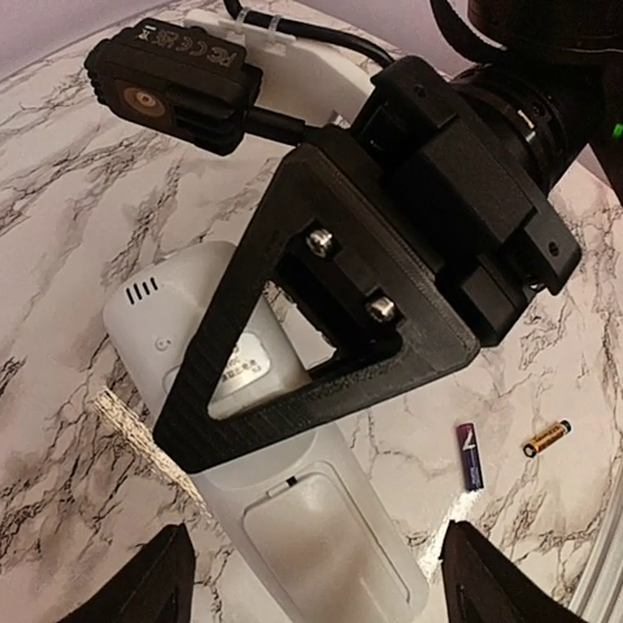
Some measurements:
To centre the dark blue battery seen at (467,441) in the photo, should the dark blue battery seen at (467,441) be slid right or left, as seen from the camera?
Left.
Suppose the dark blue battery seen at (467,441) stays put and the gripper edges right from the camera's view. Does the gap between them shrink?
Yes.
From the camera's view, does the gold battery seen at (557,431) add to the count of things on the gripper's right side?
Yes.
Should the camera swing right or left to carry the gold battery seen at (557,431) away from the centre of the view?
Left.
